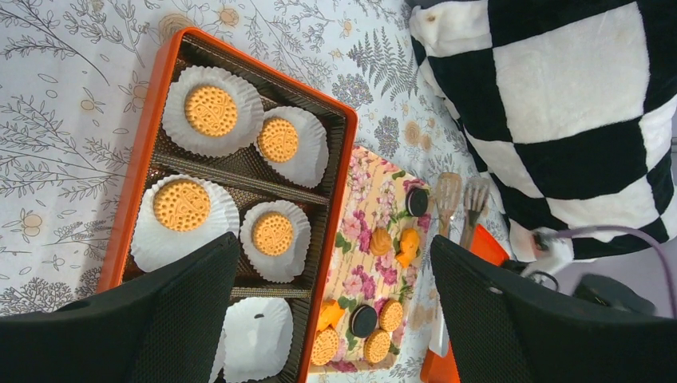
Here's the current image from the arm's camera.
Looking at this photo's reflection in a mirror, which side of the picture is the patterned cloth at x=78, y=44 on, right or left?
Right
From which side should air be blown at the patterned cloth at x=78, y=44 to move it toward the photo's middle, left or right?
Left
